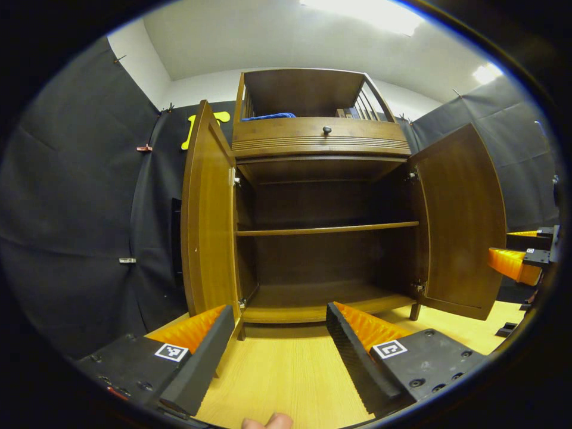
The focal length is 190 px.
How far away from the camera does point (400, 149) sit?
52.0 cm

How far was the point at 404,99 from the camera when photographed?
1.340m

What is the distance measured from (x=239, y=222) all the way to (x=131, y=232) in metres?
0.721

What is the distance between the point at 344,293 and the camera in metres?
0.695

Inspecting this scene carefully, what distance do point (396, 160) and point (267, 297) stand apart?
753 mm

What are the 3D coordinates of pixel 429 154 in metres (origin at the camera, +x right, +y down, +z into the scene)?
(0.409, -0.191, 0.400)

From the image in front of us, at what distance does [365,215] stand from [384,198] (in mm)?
173

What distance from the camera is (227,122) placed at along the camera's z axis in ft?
3.510

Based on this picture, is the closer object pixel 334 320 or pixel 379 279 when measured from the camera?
pixel 334 320

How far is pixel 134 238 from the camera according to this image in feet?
2.565

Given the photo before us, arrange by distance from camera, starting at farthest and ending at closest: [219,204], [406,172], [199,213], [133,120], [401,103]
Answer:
[401,103], [133,120], [406,172], [219,204], [199,213]

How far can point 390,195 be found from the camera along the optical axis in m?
0.671

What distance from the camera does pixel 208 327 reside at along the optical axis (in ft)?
0.344

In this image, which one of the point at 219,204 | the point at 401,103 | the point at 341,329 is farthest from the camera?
the point at 401,103

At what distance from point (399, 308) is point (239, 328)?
1.995ft

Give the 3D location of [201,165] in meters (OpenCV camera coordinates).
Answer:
(-0.141, -0.094, 0.290)

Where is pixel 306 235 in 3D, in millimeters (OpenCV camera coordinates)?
(98, 113, 890)

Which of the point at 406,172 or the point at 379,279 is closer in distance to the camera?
the point at 406,172

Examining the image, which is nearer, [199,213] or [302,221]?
[199,213]

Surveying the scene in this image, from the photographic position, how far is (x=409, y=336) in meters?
0.065

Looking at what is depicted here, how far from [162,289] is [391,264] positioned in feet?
3.780

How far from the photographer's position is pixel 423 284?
1.418 ft

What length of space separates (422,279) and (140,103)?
1.693 metres
